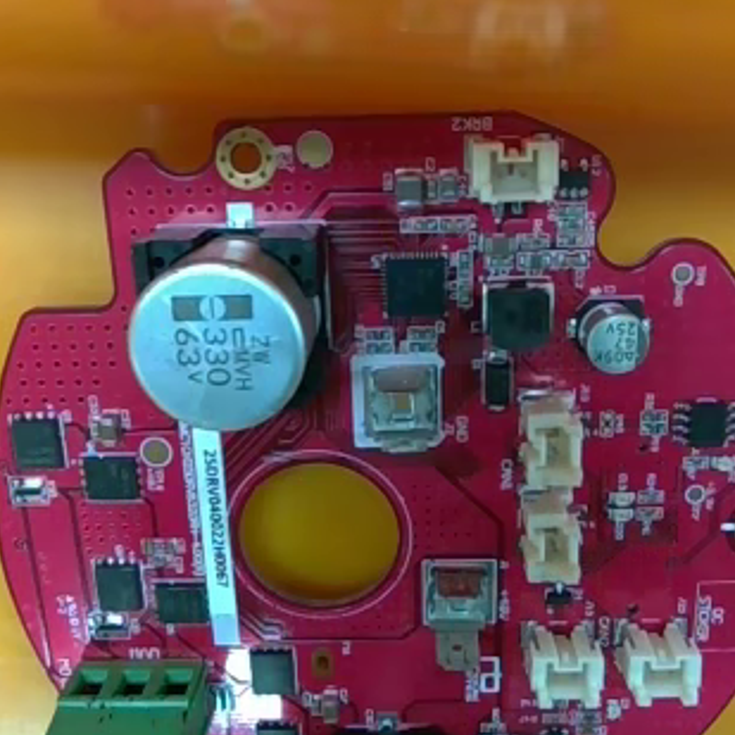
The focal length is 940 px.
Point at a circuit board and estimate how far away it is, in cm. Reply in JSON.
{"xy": [581, 500], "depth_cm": 11.4}
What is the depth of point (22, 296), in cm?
10.2
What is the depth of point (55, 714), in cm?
10.7
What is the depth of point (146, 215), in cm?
10.2
